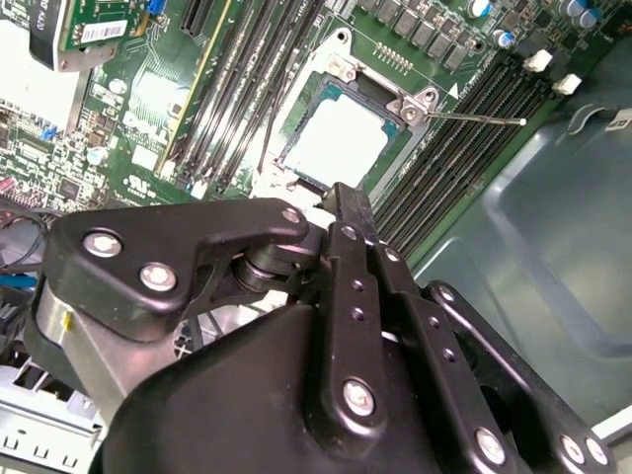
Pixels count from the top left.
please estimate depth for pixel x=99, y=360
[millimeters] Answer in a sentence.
Pixel x=99, y=360 is at a depth of 64 mm.
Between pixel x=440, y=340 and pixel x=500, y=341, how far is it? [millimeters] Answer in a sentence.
The distance separating pixel x=500, y=341 and pixel x=440, y=340 is roughly 31 mm.
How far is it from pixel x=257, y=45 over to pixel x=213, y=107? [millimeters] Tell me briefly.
Straight-line distance, pixel x=257, y=45 to pixel x=213, y=107: 40 mm.
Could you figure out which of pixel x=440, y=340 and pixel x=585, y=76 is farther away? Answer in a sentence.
When pixel x=440, y=340 and pixel x=585, y=76 are compared by camera distance, the farther is pixel x=585, y=76.
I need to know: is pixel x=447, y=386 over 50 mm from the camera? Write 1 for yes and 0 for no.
1
